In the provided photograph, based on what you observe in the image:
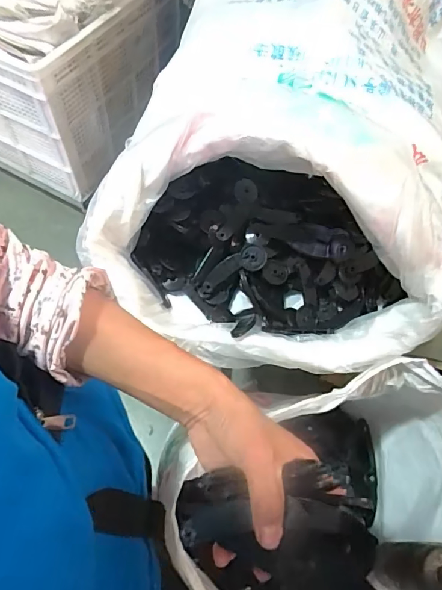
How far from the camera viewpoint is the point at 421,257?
16.74 inches

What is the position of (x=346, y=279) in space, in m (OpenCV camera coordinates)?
(0.161, -0.021, 0.561)

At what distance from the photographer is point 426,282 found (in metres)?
0.42

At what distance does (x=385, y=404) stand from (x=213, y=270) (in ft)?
1.18

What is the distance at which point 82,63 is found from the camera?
1.07 m

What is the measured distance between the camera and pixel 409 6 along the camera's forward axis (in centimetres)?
55.5

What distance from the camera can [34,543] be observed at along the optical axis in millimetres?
252

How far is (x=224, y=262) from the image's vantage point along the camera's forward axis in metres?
0.57

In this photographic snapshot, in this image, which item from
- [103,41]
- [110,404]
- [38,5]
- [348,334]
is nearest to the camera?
[110,404]

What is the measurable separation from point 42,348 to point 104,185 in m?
0.24

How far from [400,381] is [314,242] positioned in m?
0.20

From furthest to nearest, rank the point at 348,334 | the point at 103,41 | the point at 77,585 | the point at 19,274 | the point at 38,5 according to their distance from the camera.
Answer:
the point at 103,41
the point at 38,5
the point at 348,334
the point at 19,274
the point at 77,585

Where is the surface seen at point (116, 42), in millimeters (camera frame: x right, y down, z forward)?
(-274, -660, 1094)

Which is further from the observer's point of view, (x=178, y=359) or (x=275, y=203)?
(x=275, y=203)

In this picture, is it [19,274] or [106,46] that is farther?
[106,46]

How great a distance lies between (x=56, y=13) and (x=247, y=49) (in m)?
0.63

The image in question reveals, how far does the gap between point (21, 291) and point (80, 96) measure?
0.98m

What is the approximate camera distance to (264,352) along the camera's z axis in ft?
1.71

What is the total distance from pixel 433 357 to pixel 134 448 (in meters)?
0.36

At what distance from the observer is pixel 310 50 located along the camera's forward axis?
54.7cm

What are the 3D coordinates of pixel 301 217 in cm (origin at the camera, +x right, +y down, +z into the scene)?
(10.6, -10.3, 57.0)

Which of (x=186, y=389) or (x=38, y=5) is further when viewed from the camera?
(x=38, y=5)

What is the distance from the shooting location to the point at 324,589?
0.29m
